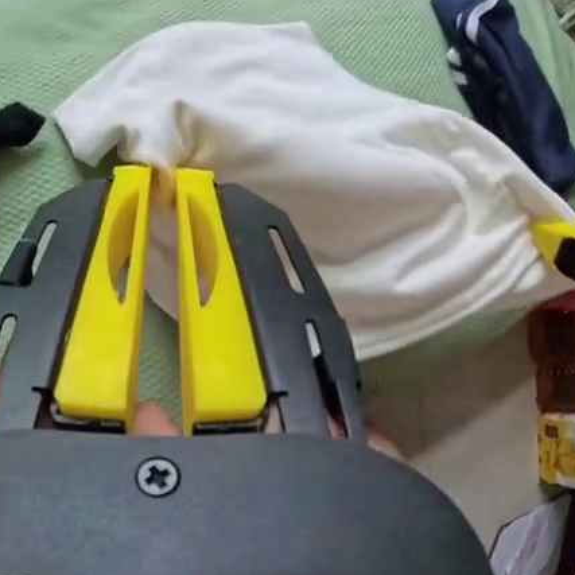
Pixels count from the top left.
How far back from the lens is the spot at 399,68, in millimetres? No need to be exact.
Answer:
422
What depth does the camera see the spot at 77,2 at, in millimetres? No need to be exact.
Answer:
272
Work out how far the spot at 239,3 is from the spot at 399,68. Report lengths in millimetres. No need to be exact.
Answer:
215
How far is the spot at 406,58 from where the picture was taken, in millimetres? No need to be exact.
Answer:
427
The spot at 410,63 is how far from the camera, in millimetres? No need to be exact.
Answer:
429
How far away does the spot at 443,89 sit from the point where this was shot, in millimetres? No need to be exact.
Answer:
446
